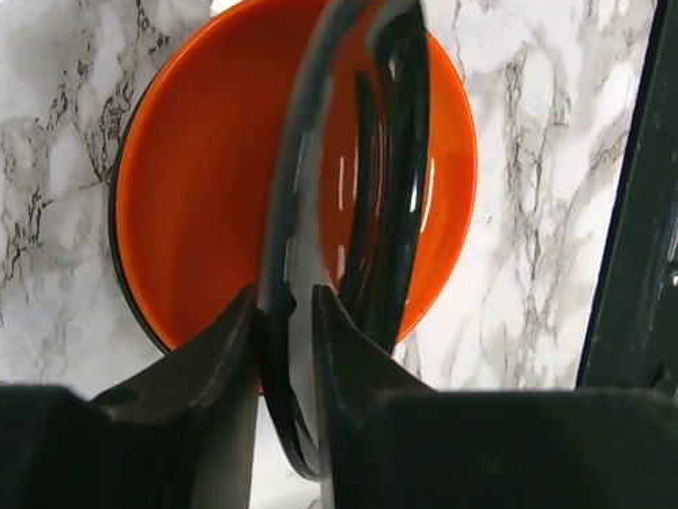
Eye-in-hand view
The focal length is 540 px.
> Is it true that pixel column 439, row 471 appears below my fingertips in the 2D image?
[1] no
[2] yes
2
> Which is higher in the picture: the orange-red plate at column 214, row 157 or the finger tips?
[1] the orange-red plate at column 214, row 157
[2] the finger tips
1
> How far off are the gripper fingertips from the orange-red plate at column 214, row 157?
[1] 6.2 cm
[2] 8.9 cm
1
